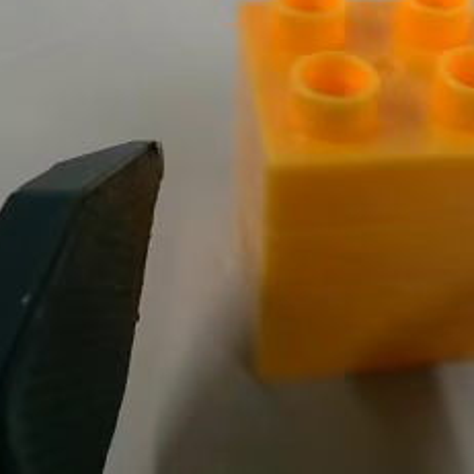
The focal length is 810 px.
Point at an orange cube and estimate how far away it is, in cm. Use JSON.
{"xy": [397, 146], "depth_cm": 8.4}
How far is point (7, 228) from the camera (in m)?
0.070
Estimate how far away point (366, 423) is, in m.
0.098
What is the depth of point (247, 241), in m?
0.107
